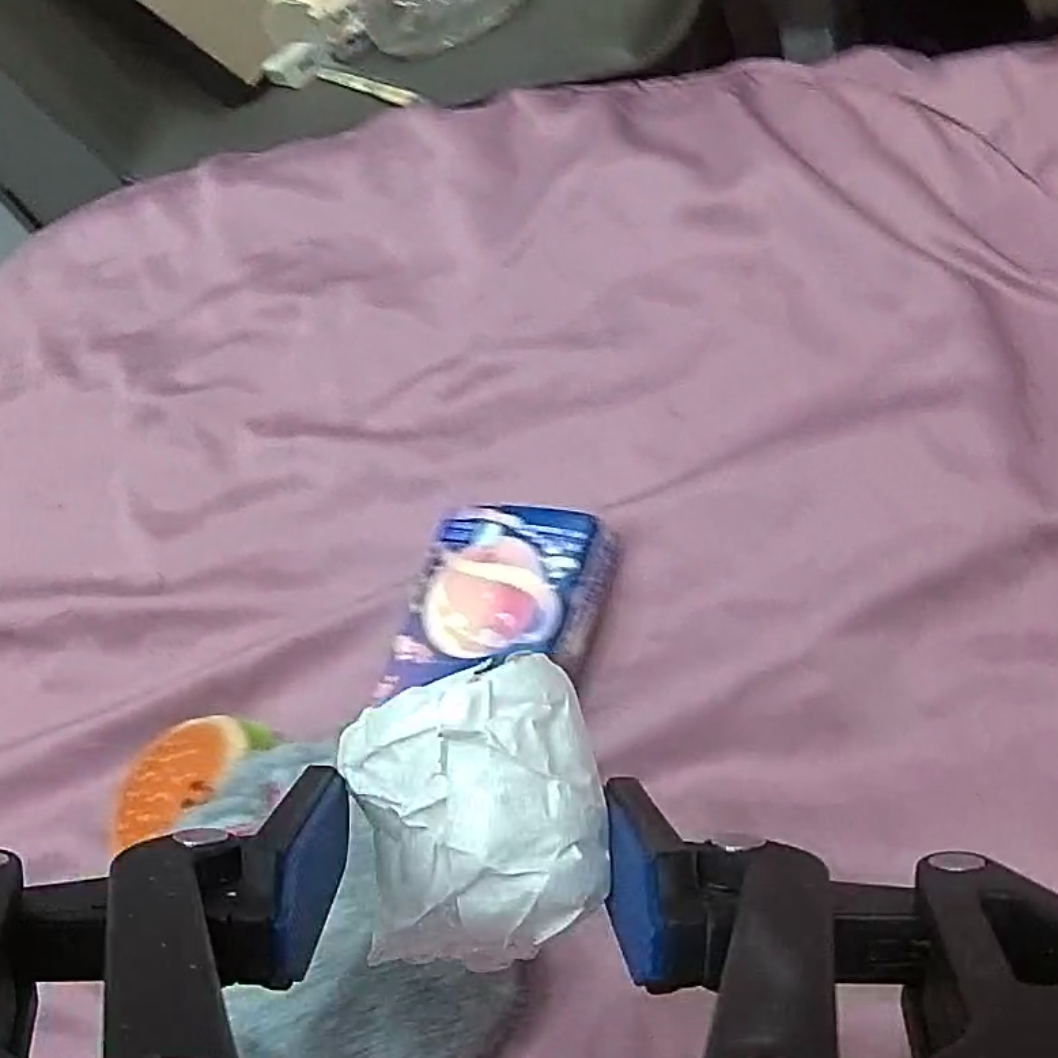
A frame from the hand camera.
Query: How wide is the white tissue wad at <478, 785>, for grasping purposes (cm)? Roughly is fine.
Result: The white tissue wad at <478, 785>: about 3 cm.
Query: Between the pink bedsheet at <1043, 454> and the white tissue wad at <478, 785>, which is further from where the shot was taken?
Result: The pink bedsheet is the farther one.
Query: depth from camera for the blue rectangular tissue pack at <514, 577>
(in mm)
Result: It's about 261 mm away.
